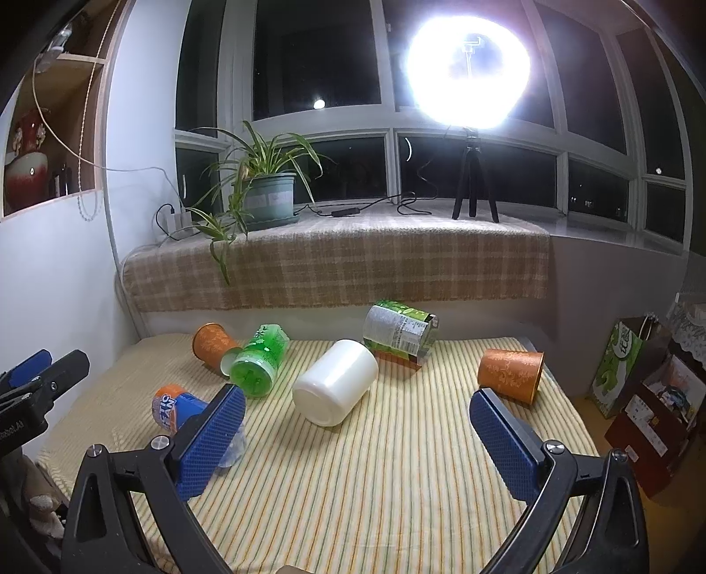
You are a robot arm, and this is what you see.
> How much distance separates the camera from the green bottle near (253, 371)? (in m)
0.333
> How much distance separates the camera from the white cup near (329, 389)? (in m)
0.279
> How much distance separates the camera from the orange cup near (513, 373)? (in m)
0.287
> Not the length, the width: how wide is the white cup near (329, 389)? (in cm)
6.7
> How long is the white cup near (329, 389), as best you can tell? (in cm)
11.3
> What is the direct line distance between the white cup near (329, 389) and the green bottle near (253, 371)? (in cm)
11.9
